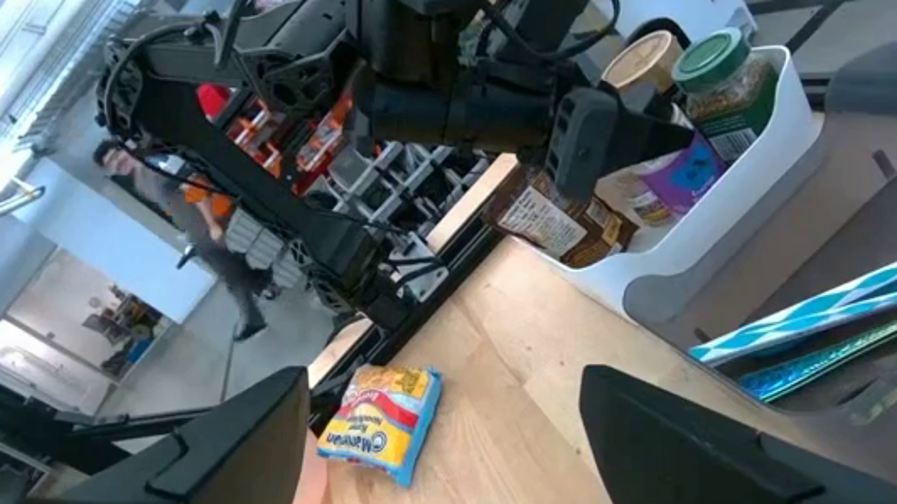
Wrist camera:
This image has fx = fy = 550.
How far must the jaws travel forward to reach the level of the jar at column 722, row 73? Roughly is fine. 0.27 m
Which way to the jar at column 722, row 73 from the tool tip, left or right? Right
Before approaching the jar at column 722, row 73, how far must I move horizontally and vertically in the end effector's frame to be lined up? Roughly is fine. Right by 0.20 m, up by 0.07 m
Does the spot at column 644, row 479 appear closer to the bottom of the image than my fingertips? Yes
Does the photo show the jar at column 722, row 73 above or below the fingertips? Above
